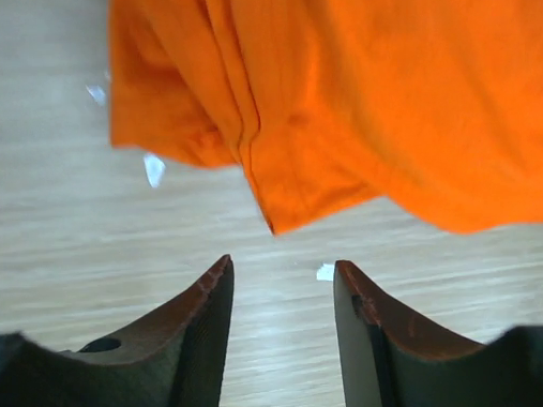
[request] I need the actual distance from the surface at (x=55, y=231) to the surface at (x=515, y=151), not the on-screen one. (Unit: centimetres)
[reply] 23.3 centimetres or so.
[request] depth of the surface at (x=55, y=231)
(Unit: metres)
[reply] That's 0.217 metres.
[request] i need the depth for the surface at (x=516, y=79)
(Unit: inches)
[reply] Approximately 6.9 inches.
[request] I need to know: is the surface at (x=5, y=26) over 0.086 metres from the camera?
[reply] yes
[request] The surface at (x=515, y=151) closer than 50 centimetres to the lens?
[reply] yes
